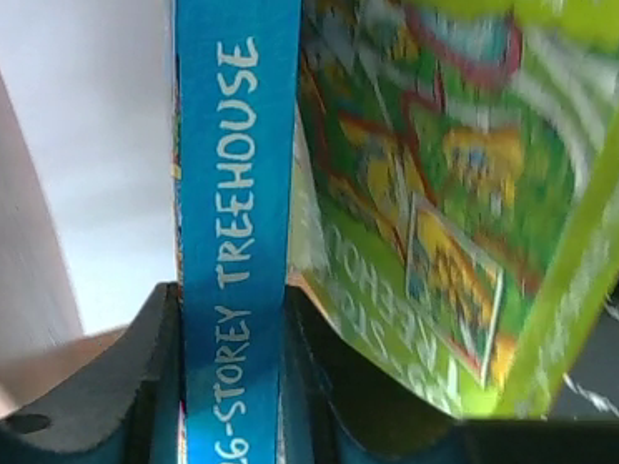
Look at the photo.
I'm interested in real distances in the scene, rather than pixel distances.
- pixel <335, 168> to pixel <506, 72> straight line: 93 mm
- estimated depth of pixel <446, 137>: 157 mm
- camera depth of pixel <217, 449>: 142 mm
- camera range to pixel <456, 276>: 172 mm
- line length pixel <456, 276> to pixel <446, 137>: 37 mm
